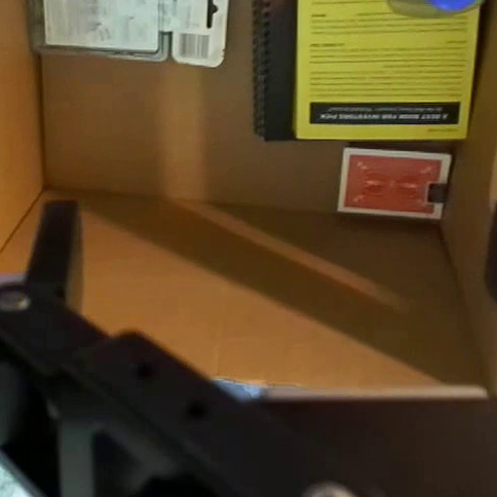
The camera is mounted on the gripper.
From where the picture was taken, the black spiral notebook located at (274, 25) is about 65 centimetres away.
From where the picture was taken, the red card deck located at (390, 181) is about 68 centimetres away.
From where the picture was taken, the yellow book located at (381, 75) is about 62 centimetres away.
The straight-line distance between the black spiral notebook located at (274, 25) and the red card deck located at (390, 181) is 18 centimetres.
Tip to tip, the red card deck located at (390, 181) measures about 9 centimetres.
